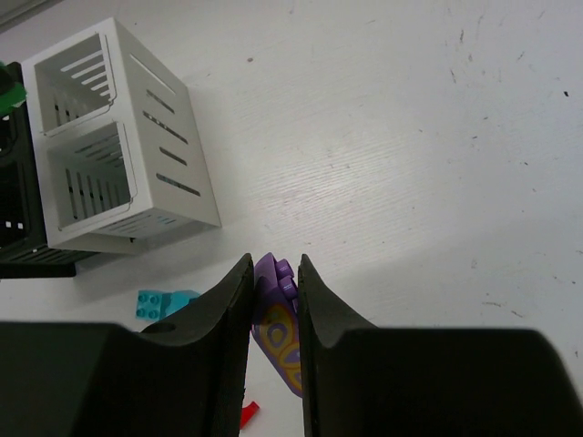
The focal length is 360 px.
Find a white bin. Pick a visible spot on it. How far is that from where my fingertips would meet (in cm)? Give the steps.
Where the fingertips would meet: at (276, 263), depth ≈ 14.9 cm
White bin: at (144, 179), depth ≈ 29.0 cm
Ahead = object depth − fingertip depth = 29.0 − 14.9 = 14.1 cm
Right of the fingertips ≈ -11.4 cm
Down from the fingertips ≈ -5.2 cm
Straight-line distance = √(ahead² + right² + down²) = √(14.1² + (-11.4)² + (-5.2)²) = 18.9 cm
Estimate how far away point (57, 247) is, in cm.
31.0
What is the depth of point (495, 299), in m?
0.329
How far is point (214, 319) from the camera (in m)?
0.083
